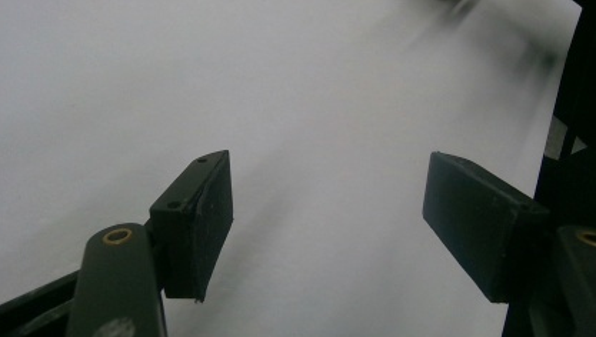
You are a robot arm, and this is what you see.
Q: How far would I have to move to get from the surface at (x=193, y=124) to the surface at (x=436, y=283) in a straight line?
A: About 161 mm.
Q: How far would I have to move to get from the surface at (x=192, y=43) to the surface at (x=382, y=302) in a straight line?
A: About 187 mm.
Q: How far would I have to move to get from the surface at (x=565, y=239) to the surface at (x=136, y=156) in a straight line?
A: About 163 mm.
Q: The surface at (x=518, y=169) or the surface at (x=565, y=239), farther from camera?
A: The surface at (x=518, y=169).
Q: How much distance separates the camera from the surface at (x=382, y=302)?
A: About 158 mm.
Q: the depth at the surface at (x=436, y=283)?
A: About 172 mm.
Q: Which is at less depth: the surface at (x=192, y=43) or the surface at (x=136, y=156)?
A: The surface at (x=136, y=156).
